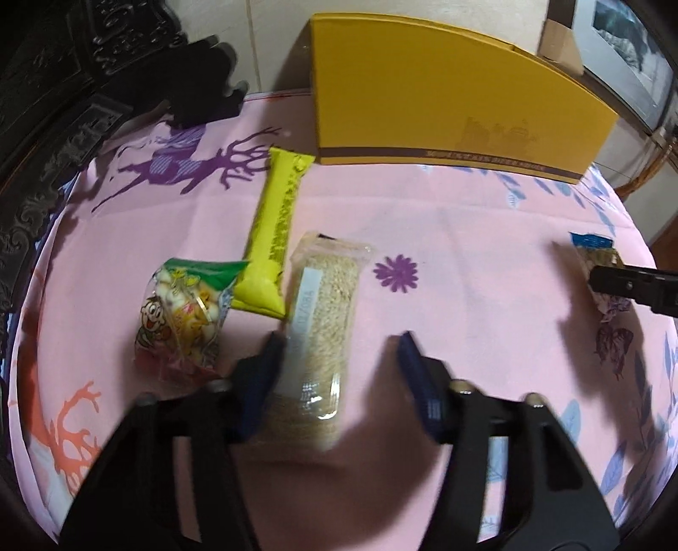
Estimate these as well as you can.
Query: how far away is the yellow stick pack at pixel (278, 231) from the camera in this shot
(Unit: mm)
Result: 138 mm
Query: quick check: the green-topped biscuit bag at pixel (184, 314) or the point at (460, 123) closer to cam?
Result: The green-topped biscuit bag at pixel (184, 314)
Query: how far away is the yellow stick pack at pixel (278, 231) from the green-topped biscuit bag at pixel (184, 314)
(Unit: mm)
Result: 66 mm
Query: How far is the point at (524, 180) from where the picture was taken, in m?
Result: 0.201 m
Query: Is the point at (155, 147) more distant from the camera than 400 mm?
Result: No
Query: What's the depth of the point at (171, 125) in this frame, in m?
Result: 0.260 m
